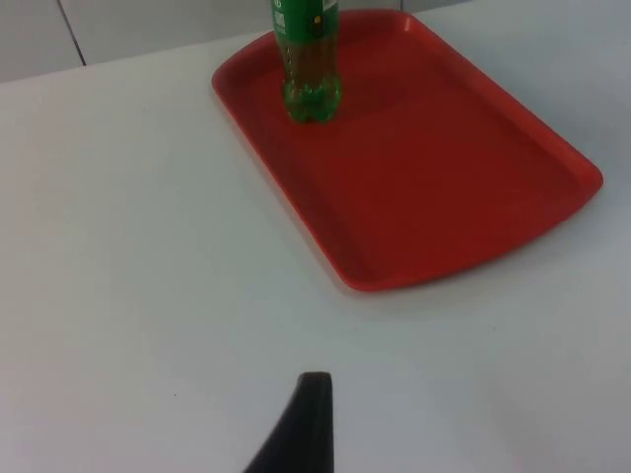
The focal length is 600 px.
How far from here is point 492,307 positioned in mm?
474

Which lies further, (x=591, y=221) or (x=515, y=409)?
(x=591, y=221)

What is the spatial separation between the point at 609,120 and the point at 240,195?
0.38 meters

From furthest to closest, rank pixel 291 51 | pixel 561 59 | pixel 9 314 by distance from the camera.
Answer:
pixel 561 59, pixel 291 51, pixel 9 314

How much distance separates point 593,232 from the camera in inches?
20.43

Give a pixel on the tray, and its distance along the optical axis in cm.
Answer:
(444, 188), 55.6 cm

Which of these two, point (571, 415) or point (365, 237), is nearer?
point (571, 415)

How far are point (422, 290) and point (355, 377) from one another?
9.6cm

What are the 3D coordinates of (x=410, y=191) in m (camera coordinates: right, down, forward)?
(0.084, -0.051, 0.556)

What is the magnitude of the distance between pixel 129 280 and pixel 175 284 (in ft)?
0.13

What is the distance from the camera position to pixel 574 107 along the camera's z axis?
2.054ft

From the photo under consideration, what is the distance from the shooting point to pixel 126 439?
420 mm

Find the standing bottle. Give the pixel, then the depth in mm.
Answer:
(308, 59), 567 mm

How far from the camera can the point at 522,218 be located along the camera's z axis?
52.8cm

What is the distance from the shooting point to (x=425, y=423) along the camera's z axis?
41.6 cm

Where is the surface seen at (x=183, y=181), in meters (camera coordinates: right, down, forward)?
(-0.130, -0.063, 0.582)

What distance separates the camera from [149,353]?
463 millimetres

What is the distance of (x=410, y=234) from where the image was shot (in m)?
0.52

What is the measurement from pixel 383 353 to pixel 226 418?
123 mm
